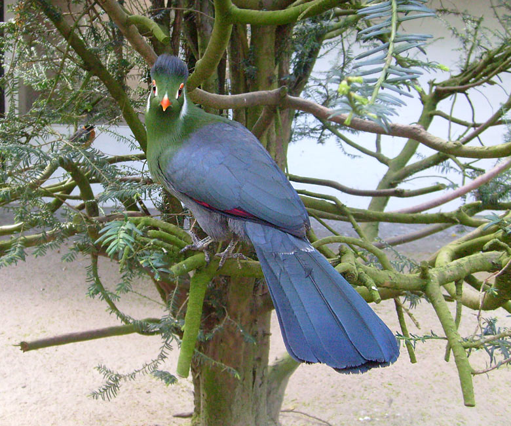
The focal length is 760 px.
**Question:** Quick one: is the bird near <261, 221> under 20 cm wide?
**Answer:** yes

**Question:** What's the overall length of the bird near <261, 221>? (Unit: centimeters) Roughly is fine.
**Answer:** about 39 cm

